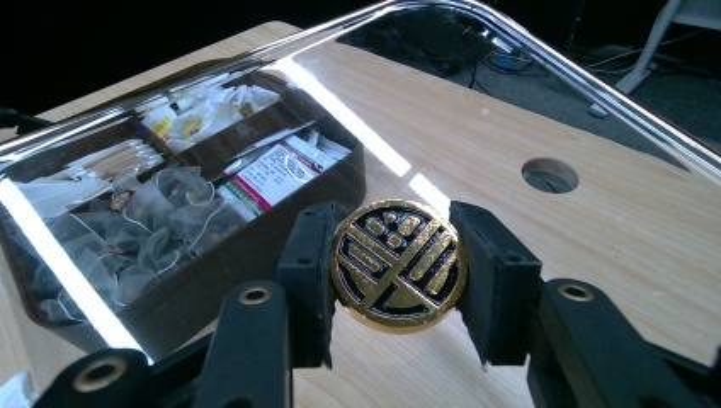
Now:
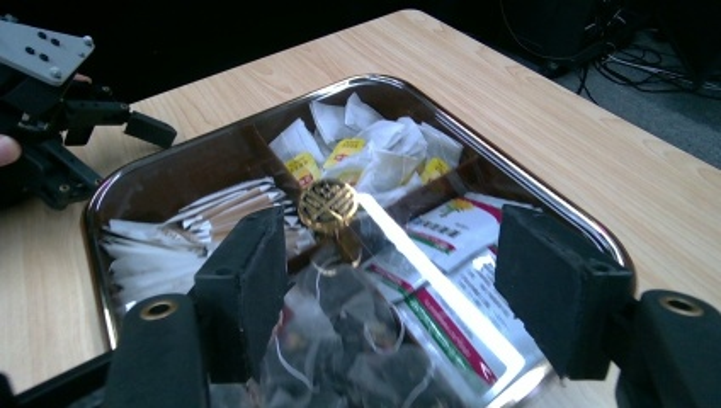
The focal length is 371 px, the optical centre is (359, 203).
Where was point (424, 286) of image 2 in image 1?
[236, 173]
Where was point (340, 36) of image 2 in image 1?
[213, 46]
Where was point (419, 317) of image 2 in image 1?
[230, 189]
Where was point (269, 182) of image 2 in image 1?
[137, 141]
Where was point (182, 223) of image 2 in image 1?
[67, 174]
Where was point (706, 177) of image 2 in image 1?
[467, 98]
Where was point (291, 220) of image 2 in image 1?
[149, 156]
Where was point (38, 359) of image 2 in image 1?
out of view
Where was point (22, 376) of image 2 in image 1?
out of view
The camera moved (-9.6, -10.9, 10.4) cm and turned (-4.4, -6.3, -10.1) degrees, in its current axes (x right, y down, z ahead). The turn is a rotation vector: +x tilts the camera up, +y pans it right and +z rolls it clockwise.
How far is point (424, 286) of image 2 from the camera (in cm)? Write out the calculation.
Same point in image 1: (236, 173)
Lens distortion: small
Without the rotation = (236, 173) rotated by (4.4, 6.3, 10.1) degrees = (288, 128)
Parallax in y = 128 − 286 = -158 px
Pixels from centre = 128 − 203 = -75 px
Depth = (focal length × move down − pixels from centre × move ahead) / parallax = (371 × (-10.9) − (-75) × 10.4) / (-158) = (-4043.9 − (-780)) / (-158) = -3263.9 / (-158) = 20.7 cm
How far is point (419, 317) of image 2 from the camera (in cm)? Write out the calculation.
Same point in image 1: (230, 189)
Lens distortion: small
Without the rotation = (230, 189) rotated by (4.4, 6.3, 10.1) degrees = (280, 143)
Parallax in y = 143 − 317 = -174 px
Pixels from centre = 143 − 203 = -60 px
Depth = (focal length × move down − pixels from centre × move ahead) / parallax = (371 × (-10.9) − (-60) × 10.4) / (-174) = (-4043.9 − (-624)) / (-174) = -3419.9 / (-174) = 19.7 cm
